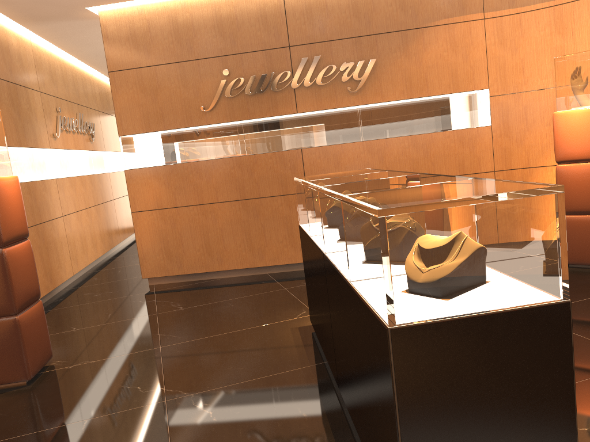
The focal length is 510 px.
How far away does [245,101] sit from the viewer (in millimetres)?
5890

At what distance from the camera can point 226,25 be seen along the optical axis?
5.78m

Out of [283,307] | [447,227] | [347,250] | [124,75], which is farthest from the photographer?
[124,75]

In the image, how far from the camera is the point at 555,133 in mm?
4798

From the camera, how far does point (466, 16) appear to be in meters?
5.57

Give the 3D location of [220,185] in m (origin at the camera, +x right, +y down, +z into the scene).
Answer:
(-0.88, -0.42, 6.06)

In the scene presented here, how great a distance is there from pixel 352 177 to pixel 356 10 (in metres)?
3.24

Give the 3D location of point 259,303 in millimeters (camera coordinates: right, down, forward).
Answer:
(-348, 807, 5022)

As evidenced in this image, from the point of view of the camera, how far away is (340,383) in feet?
9.31

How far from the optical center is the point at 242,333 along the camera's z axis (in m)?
4.21

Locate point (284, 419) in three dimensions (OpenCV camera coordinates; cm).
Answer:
(-5, 108, 277)

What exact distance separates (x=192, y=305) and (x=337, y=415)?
9.19 ft

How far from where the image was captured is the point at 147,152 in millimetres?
6076

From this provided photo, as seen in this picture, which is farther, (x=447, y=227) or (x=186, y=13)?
(x=186, y=13)

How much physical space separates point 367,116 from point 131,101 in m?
2.77

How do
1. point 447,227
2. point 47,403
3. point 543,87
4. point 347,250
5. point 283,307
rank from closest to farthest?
1. point 447,227
2. point 347,250
3. point 47,403
4. point 283,307
5. point 543,87

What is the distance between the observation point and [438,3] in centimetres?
557

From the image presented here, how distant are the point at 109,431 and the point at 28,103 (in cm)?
487

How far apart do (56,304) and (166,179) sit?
193 cm

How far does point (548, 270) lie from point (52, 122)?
696cm

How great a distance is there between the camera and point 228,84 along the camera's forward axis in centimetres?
588

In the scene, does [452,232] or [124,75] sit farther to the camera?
[124,75]

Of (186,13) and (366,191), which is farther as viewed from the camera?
(186,13)
